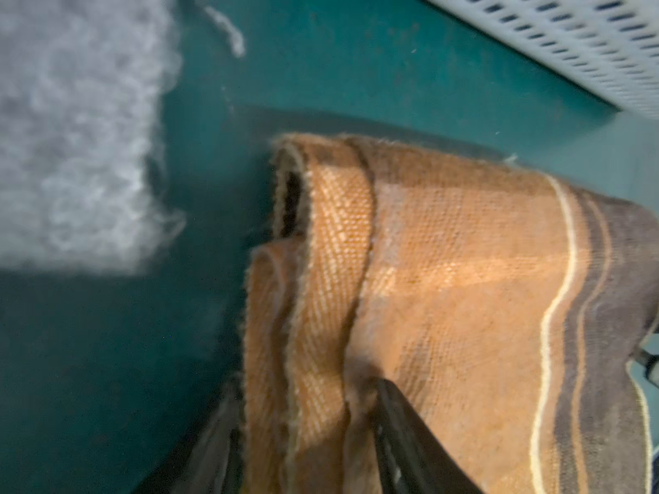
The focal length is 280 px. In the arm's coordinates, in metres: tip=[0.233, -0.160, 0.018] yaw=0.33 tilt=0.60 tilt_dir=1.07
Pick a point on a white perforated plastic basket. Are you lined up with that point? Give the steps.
White perforated plastic basket: pixel (629, 48)
Going straight down, the gripper lands at: (309, 397)
Offset right in the image ≈ 0.136 m
Offset up in the image ≈ 0.126 m
Image right, in the arm's axes = (cos(yaw), sin(yaw)) = (cos(0.33), sin(0.33)) = (0.946, 0.324)
Image up, in the arm's axes = (-sin(yaw), cos(yaw)) = (-0.324, 0.946)
Move = offset right × image right + offset up × image up = 0.136 × (0.946, 0.324) + 0.126 × (-0.324, 0.946) = (0.088, 0.163) m
Goal = tip + move = (0.233, -0.160) + (0.088, 0.163) = (0.321, 0.003) m
Distance to move = √(0.088² + 0.163²) = 0.185 m
Lined up (within 0.02 m)? 0.185 ≥ 0.02, so no
